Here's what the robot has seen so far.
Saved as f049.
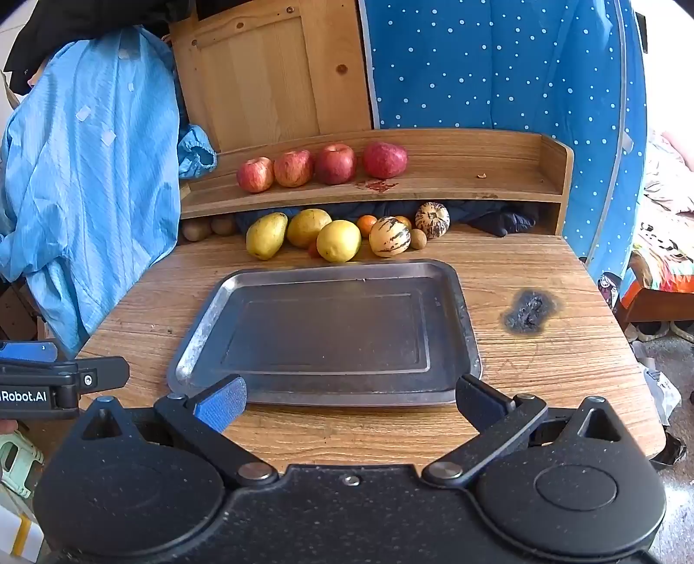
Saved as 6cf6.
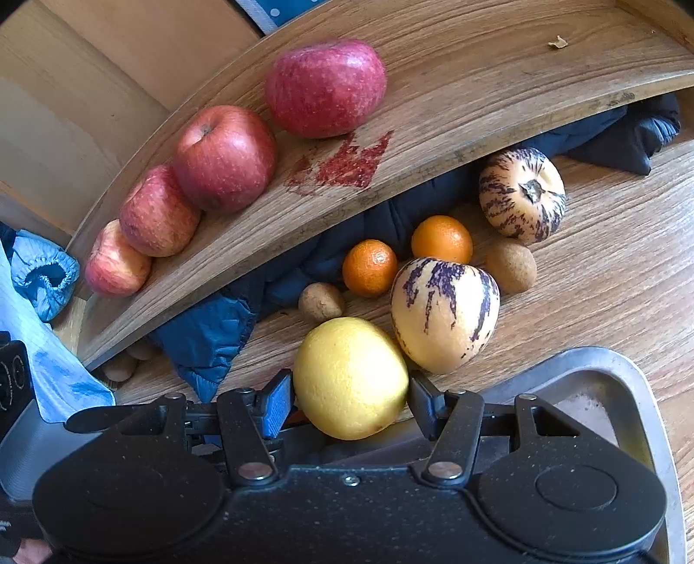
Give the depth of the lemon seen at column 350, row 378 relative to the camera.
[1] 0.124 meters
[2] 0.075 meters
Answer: [1] 0.124 meters
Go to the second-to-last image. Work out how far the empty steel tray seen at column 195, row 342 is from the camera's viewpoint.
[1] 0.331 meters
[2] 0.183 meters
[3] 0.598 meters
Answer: [1] 0.331 meters
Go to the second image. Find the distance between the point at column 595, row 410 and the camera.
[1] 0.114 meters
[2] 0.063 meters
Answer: [1] 0.114 meters
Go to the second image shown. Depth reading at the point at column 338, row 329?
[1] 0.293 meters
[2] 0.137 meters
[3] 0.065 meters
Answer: [2] 0.137 meters
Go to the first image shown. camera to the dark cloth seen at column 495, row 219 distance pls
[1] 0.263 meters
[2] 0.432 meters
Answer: [2] 0.432 meters
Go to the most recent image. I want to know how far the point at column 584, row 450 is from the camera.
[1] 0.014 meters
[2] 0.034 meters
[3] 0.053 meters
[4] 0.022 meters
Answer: [3] 0.053 meters
